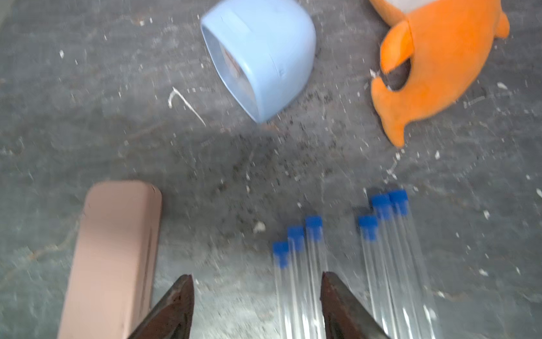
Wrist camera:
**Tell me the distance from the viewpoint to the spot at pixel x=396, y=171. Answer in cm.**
I'd say 22.7 centimetres.

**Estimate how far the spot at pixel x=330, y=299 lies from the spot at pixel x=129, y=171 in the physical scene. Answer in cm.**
Around 25.3 centimetres, point to point.

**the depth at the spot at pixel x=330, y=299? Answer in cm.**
That's 8.4 centimetres.

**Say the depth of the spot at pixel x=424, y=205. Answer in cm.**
About 21.8 centimetres.

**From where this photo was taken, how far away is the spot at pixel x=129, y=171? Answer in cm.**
24.6 centimetres, roughly.

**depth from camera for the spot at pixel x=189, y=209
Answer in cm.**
Roughly 23.0 centimetres.

